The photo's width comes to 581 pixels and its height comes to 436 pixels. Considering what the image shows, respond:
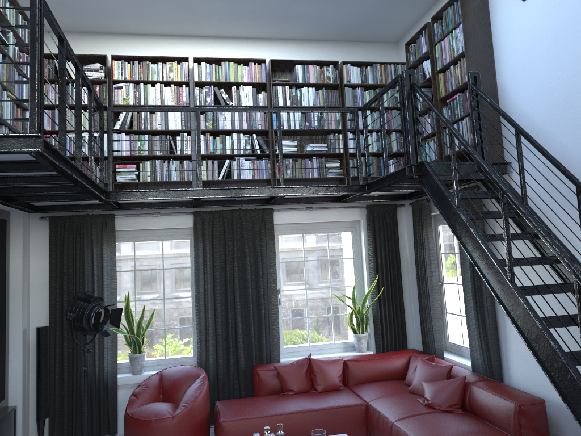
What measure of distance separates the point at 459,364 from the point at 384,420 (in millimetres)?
1244

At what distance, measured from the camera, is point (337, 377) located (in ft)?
17.6

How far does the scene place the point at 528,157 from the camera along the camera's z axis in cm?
419

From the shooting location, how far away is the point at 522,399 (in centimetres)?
393

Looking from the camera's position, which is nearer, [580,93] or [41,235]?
[580,93]

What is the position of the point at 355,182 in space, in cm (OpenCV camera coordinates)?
(81, -19, 630)

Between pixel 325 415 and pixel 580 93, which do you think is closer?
pixel 580 93

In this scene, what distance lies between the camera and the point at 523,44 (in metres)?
4.21

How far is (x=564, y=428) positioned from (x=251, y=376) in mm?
3136

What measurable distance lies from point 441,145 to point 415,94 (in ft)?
3.17

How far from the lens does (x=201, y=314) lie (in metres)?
5.67

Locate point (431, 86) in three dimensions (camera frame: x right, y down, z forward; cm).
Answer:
(155, -122, 551)

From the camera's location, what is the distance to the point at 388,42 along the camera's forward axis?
664 cm

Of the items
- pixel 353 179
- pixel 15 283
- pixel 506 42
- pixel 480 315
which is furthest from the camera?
pixel 353 179

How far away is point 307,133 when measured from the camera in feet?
20.2

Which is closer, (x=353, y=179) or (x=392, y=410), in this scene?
(x=392, y=410)

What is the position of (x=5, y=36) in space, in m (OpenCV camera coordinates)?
(-2.29, -1.30, 4.05)

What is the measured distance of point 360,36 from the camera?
6382mm

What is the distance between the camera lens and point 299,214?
6125 millimetres

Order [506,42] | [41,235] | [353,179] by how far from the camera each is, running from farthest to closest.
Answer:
[353,179] → [41,235] → [506,42]

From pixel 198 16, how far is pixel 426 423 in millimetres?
4688

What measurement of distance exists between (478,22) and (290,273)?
135 inches

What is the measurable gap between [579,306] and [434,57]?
3.22 metres
